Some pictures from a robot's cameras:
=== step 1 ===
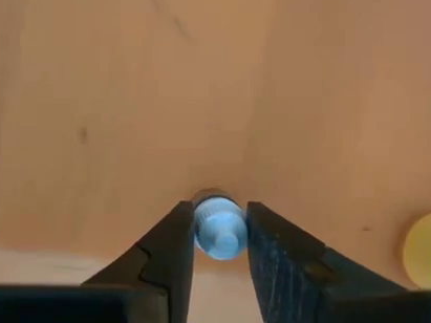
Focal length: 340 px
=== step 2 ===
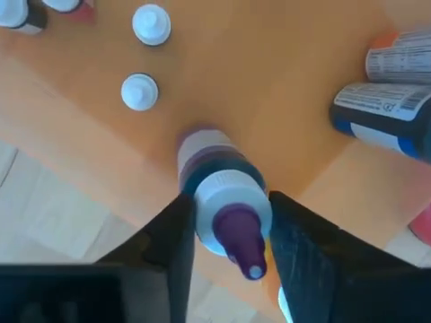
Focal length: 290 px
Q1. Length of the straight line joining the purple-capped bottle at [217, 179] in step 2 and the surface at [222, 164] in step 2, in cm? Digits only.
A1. 1.3

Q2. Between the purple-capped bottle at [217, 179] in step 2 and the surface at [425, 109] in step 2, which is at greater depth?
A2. surface at [425, 109] in step 2

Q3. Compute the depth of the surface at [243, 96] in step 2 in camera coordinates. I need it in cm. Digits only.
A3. 18.0

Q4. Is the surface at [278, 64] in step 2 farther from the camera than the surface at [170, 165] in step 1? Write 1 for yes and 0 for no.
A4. 1

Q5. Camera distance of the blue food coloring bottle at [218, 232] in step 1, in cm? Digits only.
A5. 9.8

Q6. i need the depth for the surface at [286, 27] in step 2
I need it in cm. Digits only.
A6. 17.3

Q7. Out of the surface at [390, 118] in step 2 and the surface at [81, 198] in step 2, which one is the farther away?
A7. surface at [81, 198] in step 2

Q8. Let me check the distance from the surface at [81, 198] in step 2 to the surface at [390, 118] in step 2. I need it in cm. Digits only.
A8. 18.0

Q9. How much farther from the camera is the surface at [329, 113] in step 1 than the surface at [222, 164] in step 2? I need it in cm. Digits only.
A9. 3.4

